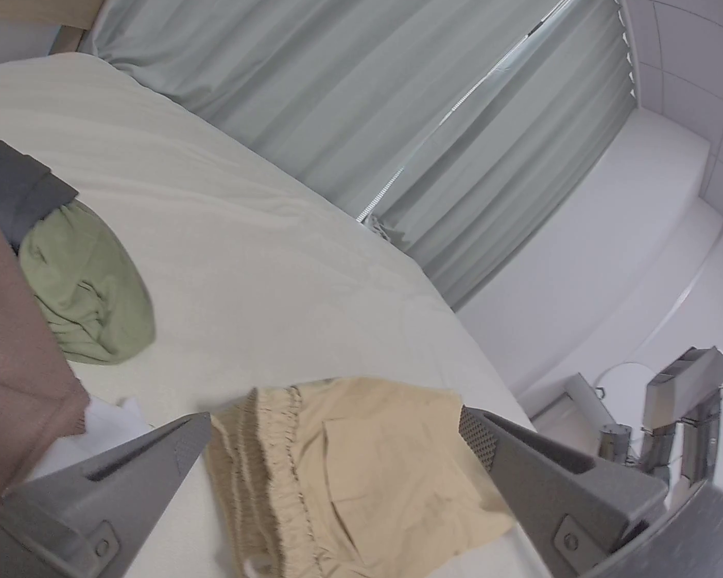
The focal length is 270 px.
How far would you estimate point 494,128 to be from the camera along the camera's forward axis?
47.92 inches

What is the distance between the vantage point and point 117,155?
27.5 cm

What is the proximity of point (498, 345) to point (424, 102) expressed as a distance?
1.865 meters

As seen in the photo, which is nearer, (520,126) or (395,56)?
(395,56)

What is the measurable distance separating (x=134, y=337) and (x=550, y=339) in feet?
8.123

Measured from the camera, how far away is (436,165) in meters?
1.338

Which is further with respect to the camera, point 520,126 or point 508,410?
point 520,126

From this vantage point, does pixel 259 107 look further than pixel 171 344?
Yes

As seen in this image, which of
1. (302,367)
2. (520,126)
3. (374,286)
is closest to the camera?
(302,367)

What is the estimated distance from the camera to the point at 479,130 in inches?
47.70

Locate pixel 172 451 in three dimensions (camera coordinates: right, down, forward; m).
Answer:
(-0.056, 0.050, 0.061)

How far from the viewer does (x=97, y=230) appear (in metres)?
0.157

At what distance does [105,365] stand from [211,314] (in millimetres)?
121

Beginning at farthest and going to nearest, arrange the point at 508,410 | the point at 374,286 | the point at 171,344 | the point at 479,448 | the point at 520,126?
the point at 520,126
the point at 508,410
the point at 374,286
the point at 171,344
the point at 479,448

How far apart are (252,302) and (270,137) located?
36.59 inches

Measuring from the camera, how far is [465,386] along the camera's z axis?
0.654m

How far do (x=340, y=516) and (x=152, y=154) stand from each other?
0.577 metres

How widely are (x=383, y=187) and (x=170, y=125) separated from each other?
0.991 m

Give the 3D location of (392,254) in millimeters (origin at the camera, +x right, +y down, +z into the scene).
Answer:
(156, -174, 1328)

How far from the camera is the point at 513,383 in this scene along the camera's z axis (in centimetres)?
202.6

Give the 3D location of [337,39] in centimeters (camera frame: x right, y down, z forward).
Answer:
(-6.3, -93.2, 76.2)

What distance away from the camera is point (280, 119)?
914 mm

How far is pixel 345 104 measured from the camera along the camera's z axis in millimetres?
955
